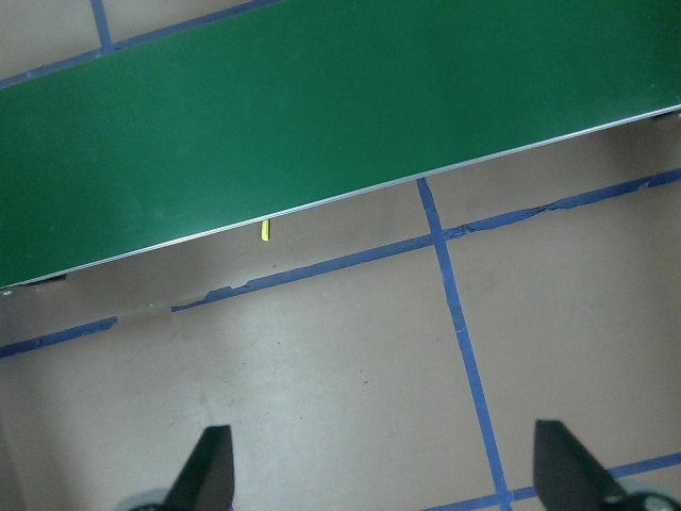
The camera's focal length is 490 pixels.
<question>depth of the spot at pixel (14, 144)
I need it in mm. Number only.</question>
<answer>380</answer>
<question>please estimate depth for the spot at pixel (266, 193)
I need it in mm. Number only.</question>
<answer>369</answer>
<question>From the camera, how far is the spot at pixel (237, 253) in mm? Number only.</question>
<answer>445</answer>
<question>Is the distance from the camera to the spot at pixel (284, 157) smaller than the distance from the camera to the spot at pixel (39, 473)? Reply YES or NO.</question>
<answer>YES.</answer>
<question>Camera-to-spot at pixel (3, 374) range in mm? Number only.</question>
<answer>465</answer>
